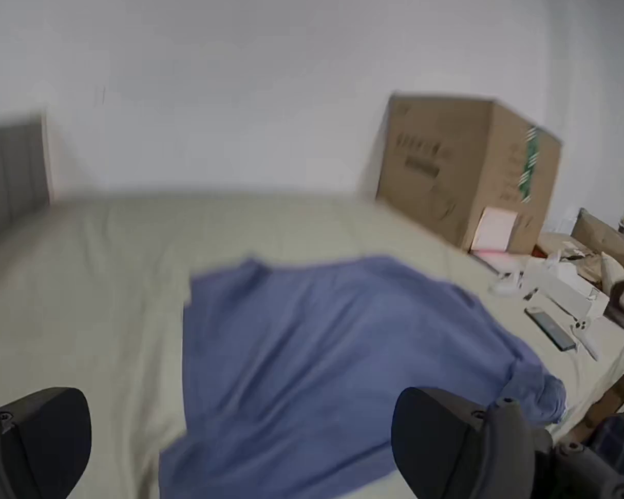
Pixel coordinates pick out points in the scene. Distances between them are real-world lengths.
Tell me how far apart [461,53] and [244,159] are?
1.319 metres

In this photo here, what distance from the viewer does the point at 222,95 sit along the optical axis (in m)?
1.012

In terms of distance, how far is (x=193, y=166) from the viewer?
1091 mm

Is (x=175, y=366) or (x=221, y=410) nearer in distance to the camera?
(x=221, y=410)

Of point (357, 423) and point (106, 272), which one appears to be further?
point (106, 272)

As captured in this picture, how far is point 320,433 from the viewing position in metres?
0.286

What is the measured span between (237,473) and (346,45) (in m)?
1.408

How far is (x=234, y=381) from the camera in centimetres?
33.2

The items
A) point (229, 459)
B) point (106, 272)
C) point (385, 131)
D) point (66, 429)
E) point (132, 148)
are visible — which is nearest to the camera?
point (66, 429)

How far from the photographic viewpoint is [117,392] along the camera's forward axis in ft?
0.881

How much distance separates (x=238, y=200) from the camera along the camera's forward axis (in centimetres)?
102.7

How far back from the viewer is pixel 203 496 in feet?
0.631

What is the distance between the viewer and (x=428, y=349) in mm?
443

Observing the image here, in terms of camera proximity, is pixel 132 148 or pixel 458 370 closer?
pixel 458 370

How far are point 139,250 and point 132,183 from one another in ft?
2.028

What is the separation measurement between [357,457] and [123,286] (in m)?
0.474

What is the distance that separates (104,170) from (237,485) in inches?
47.79

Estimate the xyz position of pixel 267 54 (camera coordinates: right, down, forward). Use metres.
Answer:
(-0.136, -0.778, 0.996)

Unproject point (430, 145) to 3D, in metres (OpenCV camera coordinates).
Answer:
(0.471, -0.391, 1.046)

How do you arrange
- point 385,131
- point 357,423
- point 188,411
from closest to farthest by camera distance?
point 188,411 < point 357,423 < point 385,131

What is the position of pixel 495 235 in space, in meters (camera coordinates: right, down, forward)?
(0.670, -0.051, 0.944)

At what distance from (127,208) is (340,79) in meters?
1.006

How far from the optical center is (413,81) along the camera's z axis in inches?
49.10
